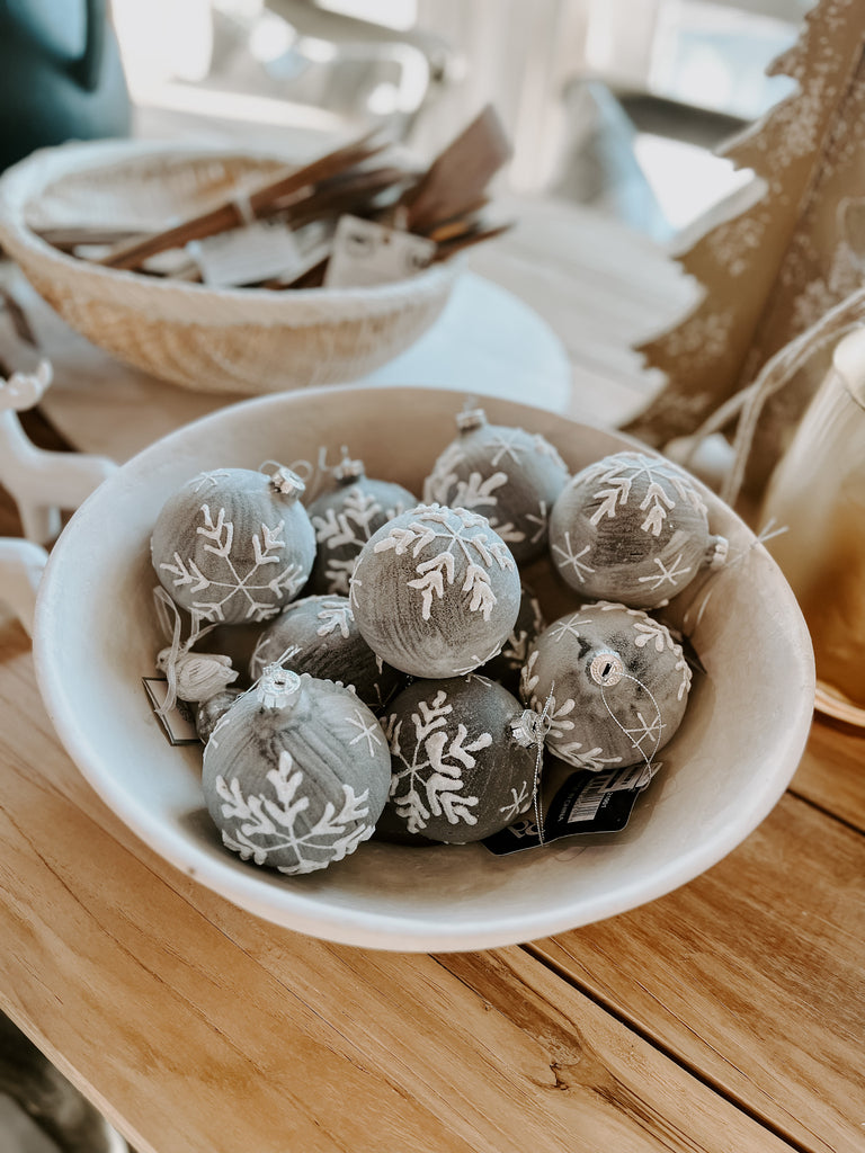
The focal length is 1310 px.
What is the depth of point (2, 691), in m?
0.708
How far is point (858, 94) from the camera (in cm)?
76.5
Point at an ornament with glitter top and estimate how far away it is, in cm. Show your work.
Position in the image: (296, 772)
Edges: (285, 872), (305, 676)
Size in pixels = √((305 - 285)² + (872 - 676)²) = 197 px
Physical size ≈ 8.0 cm
Depth = focal length · physical size / size in pixels = 1310 · 8.0 / 197 = 53.2 cm
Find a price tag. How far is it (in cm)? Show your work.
Position in the image: (580, 809)
Edges: (490, 850), (659, 767)
Size in pixels = √((659 - 490)² + (850 - 767)²) = 188 px
Physical size ≈ 8.4 cm
Depth = focal length · physical size / size in pixels = 1310 · 8.4 / 188 = 58.5 cm
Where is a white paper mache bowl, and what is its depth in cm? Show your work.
Position in the image: (392, 877)
Edges: (41, 613), (784, 785)
Size in pixels = √((784 - 41)² + (785 - 613)²) = 763 px
Physical size ≈ 33.4 cm
Depth = focal length · physical size / size in pixels = 1310 · 33.4 / 763 = 57.3 cm
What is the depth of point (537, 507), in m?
0.648
